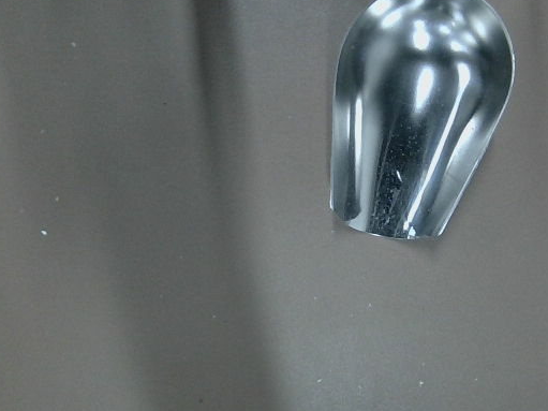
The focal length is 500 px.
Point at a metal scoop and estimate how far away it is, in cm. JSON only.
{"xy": [428, 60], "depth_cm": 28.1}
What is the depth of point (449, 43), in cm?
27.8
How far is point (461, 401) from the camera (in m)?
0.330
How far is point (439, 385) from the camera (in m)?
0.328
